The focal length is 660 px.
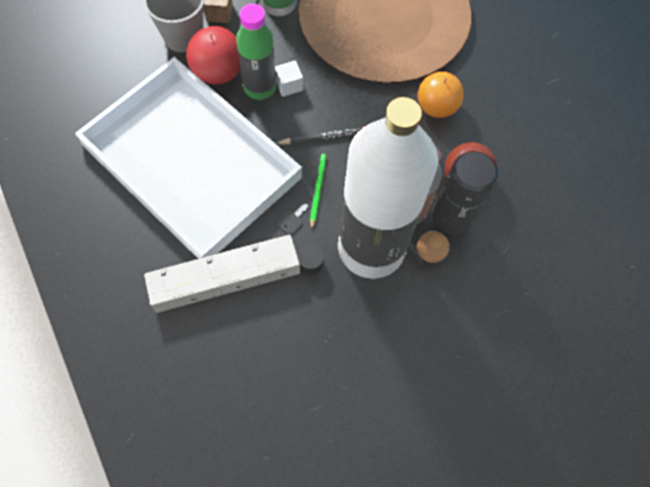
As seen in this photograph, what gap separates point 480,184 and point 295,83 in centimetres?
32.6

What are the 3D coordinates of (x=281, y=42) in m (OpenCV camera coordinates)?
(-0.066, -0.304, 0.993)

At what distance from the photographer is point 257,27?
32.56 inches

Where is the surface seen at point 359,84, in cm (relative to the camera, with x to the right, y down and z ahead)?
(5.1, -23.3, 96.7)

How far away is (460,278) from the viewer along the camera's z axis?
854 mm

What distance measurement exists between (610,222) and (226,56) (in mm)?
563

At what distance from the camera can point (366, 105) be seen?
95.2cm

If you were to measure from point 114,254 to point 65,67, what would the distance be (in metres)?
0.318

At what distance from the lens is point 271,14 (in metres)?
1.013

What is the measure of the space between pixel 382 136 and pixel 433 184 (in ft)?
0.655

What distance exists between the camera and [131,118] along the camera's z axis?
93.2 centimetres

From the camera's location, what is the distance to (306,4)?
3.296 ft

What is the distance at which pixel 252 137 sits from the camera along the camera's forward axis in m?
0.921

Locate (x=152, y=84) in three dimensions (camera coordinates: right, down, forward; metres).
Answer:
(-0.247, -0.229, 0.937)

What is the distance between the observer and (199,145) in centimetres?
91.7

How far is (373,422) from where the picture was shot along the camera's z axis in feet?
2.563

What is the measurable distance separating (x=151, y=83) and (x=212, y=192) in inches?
7.52
